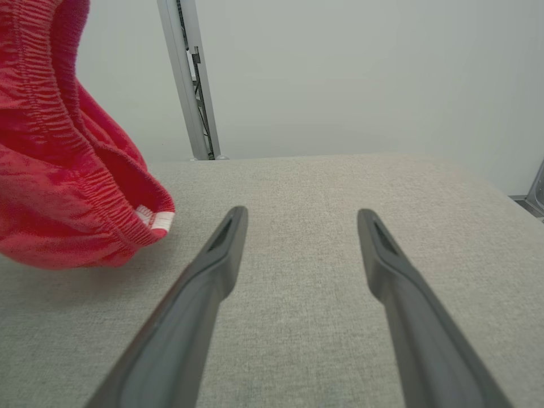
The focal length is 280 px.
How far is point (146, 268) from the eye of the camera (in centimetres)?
24.0

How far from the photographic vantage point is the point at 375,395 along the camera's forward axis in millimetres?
149

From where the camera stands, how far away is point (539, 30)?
54.9 centimetres

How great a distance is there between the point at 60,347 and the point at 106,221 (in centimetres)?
9.2

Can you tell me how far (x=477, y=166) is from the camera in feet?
2.421

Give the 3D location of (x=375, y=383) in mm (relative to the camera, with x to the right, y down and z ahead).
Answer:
(60, 104, 154)

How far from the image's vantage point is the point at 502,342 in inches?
6.30

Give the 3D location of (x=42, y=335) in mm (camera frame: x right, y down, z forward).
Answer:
(-152, 88, 197)

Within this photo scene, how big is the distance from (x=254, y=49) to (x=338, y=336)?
2.024 feet

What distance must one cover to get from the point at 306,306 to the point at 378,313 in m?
0.051

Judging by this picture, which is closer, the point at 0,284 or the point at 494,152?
the point at 0,284

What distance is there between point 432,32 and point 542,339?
0.657 meters

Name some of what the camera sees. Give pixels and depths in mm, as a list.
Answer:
- garment (29, 169): 153 mm

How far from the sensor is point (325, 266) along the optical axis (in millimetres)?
227

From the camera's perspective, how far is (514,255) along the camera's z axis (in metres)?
0.219

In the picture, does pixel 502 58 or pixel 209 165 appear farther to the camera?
pixel 502 58

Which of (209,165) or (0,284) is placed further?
(209,165)

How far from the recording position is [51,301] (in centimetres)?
22.1
